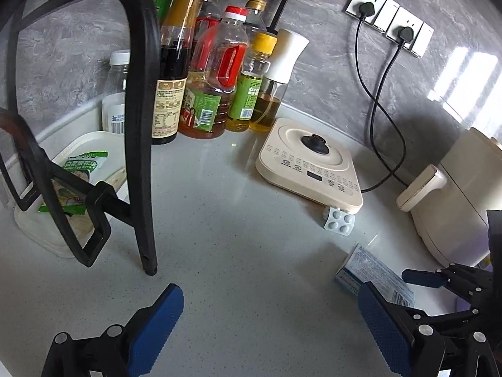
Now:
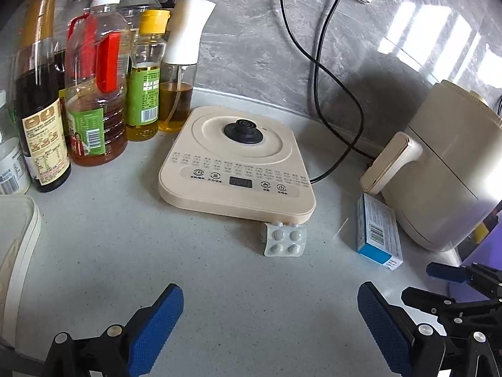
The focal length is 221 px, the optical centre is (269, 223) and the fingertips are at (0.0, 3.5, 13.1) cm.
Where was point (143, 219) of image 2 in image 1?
[240, 182]
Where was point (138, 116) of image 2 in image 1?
[237, 112]
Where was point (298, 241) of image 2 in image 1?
[349, 223]
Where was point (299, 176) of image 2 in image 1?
[353, 183]
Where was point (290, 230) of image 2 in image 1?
[344, 214]
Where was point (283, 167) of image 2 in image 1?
[342, 175]
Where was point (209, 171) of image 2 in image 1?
[293, 163]
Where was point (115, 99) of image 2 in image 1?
[228, 93]
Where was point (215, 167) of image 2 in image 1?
[297, 162]
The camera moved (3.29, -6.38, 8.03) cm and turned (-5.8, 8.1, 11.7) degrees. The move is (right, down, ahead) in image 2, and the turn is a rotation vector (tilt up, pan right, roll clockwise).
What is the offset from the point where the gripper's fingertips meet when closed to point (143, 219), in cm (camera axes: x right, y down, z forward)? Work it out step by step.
Same point in image 1: (240, 182)
Lens distortion: too large to triangulate
Depth by eye ~ 19.0 cm
Right of the camera ~ -12.2 cm
Down from the camera ~ -0.4 cm
From the fingertips = (right, down, depth) - fingertips = (-12.2, -0.4, 19.0) - (0.0, 3.5, 13.1) = (-12.2, -3.9, 5.9) cm
Between the fingers? no
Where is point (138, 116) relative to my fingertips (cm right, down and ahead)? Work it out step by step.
Same point in image 1: (237, 112)
Lens distortion: too large to triangulate
Depth by eye ~ 23.0 cm
Right of the camera ~ -17.4 cm
Down from the camera ~ -14.2 cm
From the fingertips = (right, down, depth) - fingertips = (-17.4, -14.2, 23.0) - (0.0, 3.5, 13.1) = (-17.4, -17.7, 9.9) cm
Between the fingers? no
